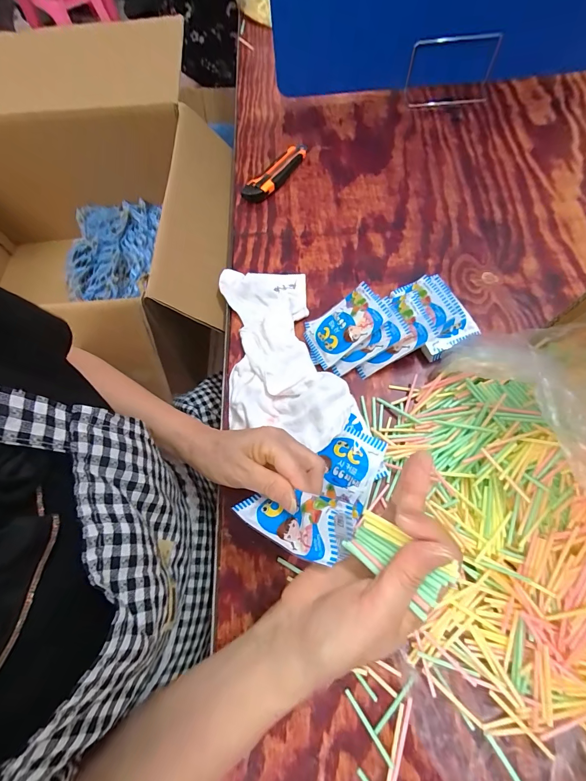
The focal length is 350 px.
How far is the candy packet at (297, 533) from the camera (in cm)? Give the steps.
Opposite edges: (232, 509), (354, 530)
Actual size parallel to the image plane ≈ 10.0 cm
Size in the image = √((354 − 232)² + (530 − 509)²) = 124 px
Depth = focal length × actual size / size in the image = 350 × 10.0 / 124 = 28.2 cm
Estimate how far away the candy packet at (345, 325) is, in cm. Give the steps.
Opposite edges: (310, 352), (380, 300)
Actual size parallel to the image plane ≈ 11.2 cm
Size in the image = √((380 − 310)² + (352 − 300)²) = 87 px
Depth = focal length × actual size / size in the image = 350 × 11.2 / 87 = 45.1 cm
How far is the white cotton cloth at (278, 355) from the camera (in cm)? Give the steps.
Opposite edges: (301, 274), (301, 444)
Actual size parallel to the image plane ≈ 22.0 cm
Size in the image = 444 − 274 = 170 px
Depth = focal length × actual size / size in the image = 350 × 22.0 / 170 = 45.3 cm
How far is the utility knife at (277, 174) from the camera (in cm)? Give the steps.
Opposite edges: (245, 200), (306, 149)
Actual size parallel to the image plane ≈ 13.4 cm
Size in the image = √((306 − 245)² + (200 − 149)²) = 80 px
Depth = focal length × actual size / size in the image = 350 × 13.4 / 80 = 58.6 cm
